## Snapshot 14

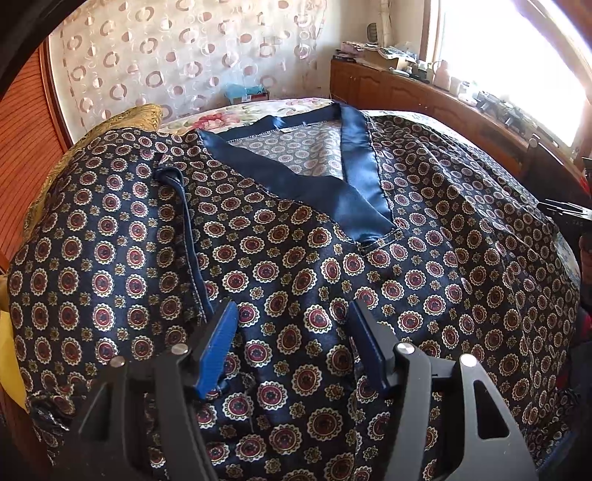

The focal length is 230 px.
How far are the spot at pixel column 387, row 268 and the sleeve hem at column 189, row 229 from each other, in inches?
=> ~5.3 inches
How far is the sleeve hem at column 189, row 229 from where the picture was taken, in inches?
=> ~5.8 inches
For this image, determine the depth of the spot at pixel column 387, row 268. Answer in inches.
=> ~5.4 inches
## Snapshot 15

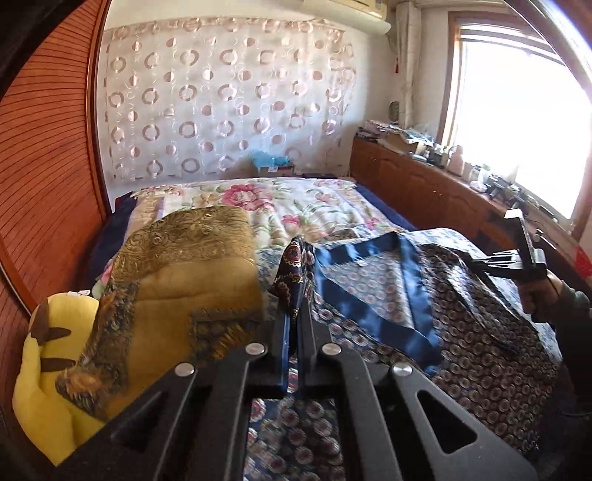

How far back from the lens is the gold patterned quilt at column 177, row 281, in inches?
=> ~7.6 inches
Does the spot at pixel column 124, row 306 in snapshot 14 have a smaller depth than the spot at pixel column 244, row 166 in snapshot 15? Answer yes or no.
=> yes
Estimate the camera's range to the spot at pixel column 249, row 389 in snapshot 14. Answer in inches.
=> ~3.5 inches
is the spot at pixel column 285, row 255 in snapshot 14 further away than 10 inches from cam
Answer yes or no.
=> no
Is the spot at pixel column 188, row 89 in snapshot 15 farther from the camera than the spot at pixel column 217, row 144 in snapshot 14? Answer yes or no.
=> yes
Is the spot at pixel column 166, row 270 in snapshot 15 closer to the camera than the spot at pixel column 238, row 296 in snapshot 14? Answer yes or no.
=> no
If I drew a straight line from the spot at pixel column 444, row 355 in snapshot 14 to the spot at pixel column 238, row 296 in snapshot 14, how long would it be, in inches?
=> ~4.9 inches
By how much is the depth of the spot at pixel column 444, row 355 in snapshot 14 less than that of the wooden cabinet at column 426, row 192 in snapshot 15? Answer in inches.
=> 51.4 inches
